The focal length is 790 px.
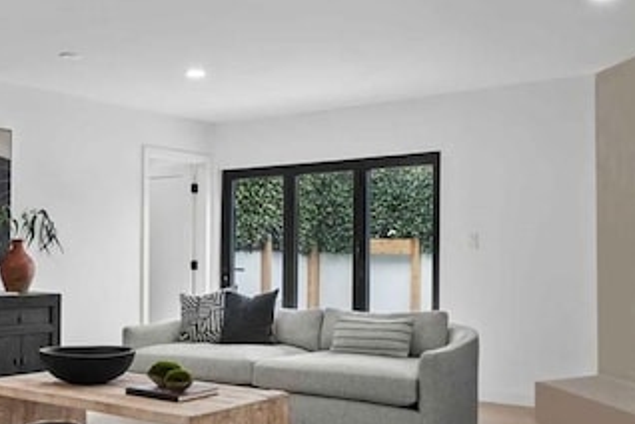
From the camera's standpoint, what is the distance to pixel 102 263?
21.0 ft

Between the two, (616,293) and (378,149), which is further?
(378,149)

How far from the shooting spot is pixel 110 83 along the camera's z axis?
5.78m

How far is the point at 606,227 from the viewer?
17.2ft

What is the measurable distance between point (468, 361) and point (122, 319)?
10.6ft

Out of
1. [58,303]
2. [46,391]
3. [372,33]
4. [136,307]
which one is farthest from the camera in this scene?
[136,307]

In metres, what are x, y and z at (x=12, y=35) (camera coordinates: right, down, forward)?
(-1.74, -1.00, 4.50)

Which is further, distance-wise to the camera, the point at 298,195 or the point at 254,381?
the point at 298,195

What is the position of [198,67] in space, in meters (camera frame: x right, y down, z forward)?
(-0.80, -0.96, 5.31)

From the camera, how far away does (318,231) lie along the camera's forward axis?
709cm

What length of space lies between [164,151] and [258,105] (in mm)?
1021

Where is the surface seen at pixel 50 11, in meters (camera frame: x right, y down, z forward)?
(-1.37, -1.03, 4.06)

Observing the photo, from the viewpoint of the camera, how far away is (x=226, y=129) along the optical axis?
760 centimetres

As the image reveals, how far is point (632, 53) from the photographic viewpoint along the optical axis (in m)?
5.09

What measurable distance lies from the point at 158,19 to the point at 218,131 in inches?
135

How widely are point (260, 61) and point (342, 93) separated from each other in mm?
1188

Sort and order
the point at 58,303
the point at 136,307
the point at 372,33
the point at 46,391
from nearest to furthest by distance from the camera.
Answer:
the point at 46,391 → the point at 372,33 → the point at 58,303 → the point at 136,307

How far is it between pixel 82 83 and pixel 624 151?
372 centimetres

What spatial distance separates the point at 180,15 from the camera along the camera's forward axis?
4.15m

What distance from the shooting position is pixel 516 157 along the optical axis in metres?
5.98

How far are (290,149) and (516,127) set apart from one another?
2084 mm

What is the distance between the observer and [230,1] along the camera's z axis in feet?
12.9

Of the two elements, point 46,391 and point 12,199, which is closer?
point 46,391
